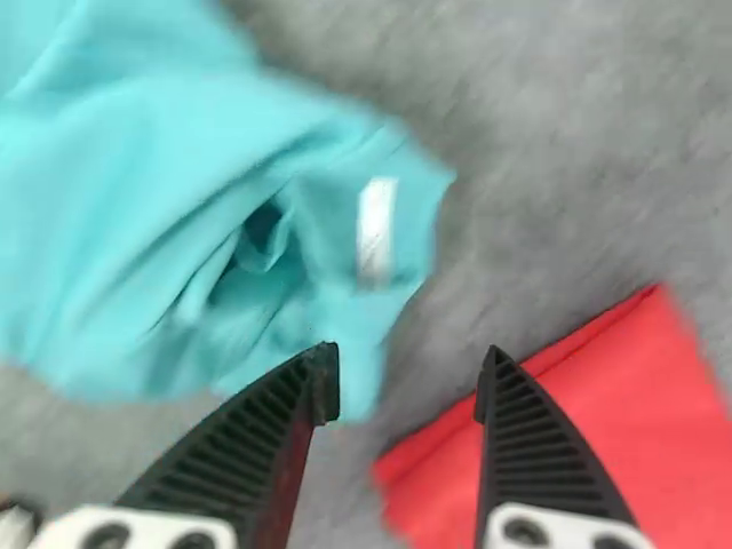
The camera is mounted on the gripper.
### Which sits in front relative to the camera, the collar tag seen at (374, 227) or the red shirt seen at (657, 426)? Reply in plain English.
Looking at the collar tag seen at (374, 227) and the red shirt seen at (657, 426), the camera sits closer to the collar tag.

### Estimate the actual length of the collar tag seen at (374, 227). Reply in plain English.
From one end to the other, the collar tag seen at (374, 227) is roughly 4.7cm.

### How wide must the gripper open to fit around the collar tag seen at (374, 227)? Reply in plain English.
The estimated width of the collar tag seen at (374, 227) is 1.5cm.

